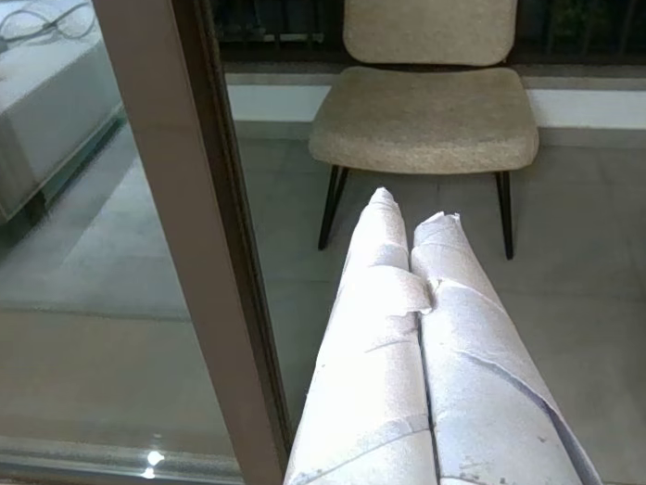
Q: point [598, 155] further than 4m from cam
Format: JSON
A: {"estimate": false}
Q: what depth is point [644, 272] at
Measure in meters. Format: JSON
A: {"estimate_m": 1.74}
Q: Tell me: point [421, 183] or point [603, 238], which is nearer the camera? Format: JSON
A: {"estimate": "point [603, 238]"}
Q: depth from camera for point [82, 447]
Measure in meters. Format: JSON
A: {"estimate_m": 1.22}
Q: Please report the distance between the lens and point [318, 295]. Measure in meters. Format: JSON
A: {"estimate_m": 1.84}
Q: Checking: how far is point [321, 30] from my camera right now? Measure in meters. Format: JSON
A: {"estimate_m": 2.40}
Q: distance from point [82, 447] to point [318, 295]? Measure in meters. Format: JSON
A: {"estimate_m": 0.82}
